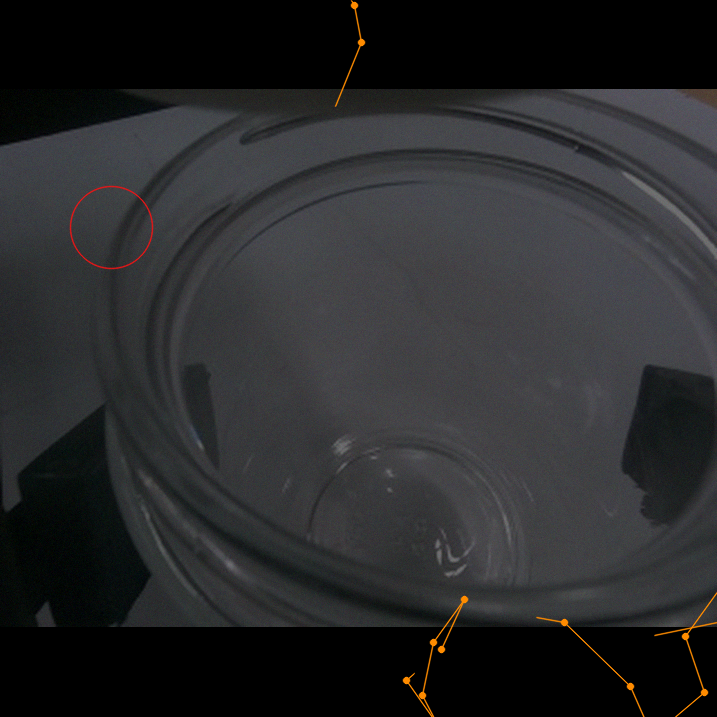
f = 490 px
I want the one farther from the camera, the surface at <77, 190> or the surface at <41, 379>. the surface at <77, 190>
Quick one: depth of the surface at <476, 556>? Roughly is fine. ~159 mm
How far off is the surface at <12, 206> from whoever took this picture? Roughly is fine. ~317 mm
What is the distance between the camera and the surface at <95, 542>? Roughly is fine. ~60 mm
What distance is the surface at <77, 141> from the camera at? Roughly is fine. ~356 mm
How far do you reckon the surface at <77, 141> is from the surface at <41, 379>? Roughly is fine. ~212 mm
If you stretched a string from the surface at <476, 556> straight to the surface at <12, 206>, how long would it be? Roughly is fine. ~345 mm
